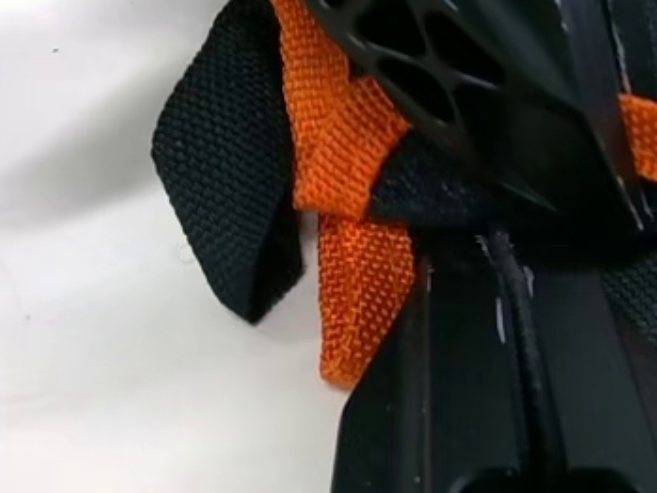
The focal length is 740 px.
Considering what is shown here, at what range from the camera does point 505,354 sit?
0.231 feet

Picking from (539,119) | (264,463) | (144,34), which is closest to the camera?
(539,119)

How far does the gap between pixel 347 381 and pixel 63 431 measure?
39 millimetres

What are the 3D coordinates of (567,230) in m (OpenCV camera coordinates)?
(0.031, -0.002, 0.093)

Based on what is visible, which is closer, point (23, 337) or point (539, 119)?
point (539, 119)

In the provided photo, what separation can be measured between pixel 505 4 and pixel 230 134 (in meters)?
0.047

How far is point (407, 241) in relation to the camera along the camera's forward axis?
0.333 feet

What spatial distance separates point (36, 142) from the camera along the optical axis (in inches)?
5.10

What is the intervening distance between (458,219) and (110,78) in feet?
0.233

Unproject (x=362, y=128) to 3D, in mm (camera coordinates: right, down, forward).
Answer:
(5, -16, 101)

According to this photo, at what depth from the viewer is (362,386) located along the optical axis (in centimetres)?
7.4

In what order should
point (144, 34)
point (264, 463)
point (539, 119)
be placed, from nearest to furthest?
point (539, 119)
point (264, 463)
point (144, 34)

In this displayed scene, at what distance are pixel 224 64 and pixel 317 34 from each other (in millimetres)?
14

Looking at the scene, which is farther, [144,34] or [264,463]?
[144,34]

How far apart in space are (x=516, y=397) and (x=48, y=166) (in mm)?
91

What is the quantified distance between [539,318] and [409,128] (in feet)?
0.126

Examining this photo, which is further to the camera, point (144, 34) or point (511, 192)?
point (144, 34)

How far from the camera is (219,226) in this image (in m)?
0.106

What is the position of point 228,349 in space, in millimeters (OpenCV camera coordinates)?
(-14, 14, 106)

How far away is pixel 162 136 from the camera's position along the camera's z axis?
10.9cm

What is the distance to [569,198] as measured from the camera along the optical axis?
0.083m

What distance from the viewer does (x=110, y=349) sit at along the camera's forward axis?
0.109m

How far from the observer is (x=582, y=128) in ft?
0.245
